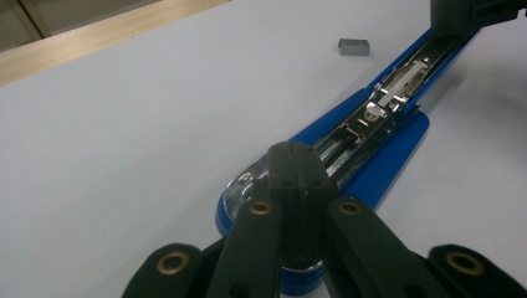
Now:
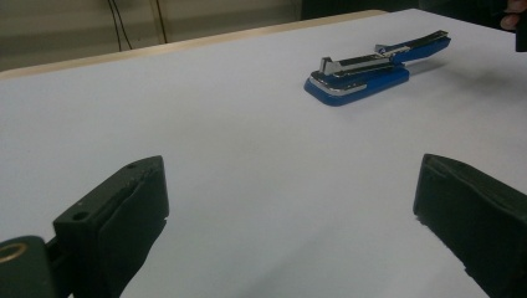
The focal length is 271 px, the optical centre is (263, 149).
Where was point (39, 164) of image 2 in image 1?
out of view
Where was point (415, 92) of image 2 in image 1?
[453, 172]
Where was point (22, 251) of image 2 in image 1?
on the gripper
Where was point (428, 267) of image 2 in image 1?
out of view
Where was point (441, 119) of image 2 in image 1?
out of view
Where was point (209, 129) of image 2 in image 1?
out of view
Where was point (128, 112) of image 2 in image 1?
out of view
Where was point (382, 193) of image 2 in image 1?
out of view
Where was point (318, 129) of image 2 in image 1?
out of view
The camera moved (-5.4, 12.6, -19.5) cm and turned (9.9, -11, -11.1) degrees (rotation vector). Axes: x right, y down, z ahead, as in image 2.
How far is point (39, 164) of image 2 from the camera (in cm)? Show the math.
Same point in image 1: out of view, so can't triangulate
Depth ~ 21.6 cm
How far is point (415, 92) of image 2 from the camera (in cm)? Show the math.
Same point in image 1: (453, 172)
Lens distortion: small
With the camera's turn undone = (453, 172) rotated by (-9.9, 11, 11.1) degrees = (541, 280)
Disparity in y = 280 - 92 = 188 px
Pixels from centre = 280 - 149 = 131 px
Depth = (focal length * move down - pixels from centre * move ahead) / disparity = (271 * 12.6 - 131 * (-19.5)) / 188 = (3414.6 - (-2554.5)) / 188 = 5969.1 / 188 = 31.8 cm
